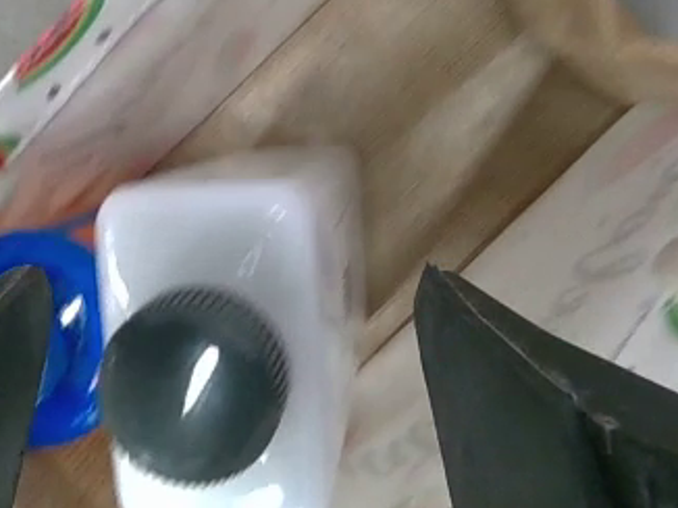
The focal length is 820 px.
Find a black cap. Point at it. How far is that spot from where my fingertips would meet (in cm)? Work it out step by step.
Where the fingertips would meet: pixel (230, 286), depth ~ 14.9 cm
Black cap: pixel (196, 365), depth ~ 14.5 cm
Forward = object depth - fingertip depth = 14.5 - 14.9 = -0.4 cm
Right of the fingertips ~ -0.6 cm
Down from the fingertips ~ 1.4 cm
Distance = sqrt(forward**2 + right**2 + down**2) = sqrt((-0.4)**2 + (-0.6)**2 + 1.4**2) = 1.6 cm
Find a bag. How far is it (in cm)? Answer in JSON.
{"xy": [441, 32], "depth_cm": 30.6}
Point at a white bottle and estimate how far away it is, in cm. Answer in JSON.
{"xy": [233, 257], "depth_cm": 15.9}
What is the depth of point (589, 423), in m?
0.078
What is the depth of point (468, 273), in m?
0.309
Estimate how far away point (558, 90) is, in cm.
29.9
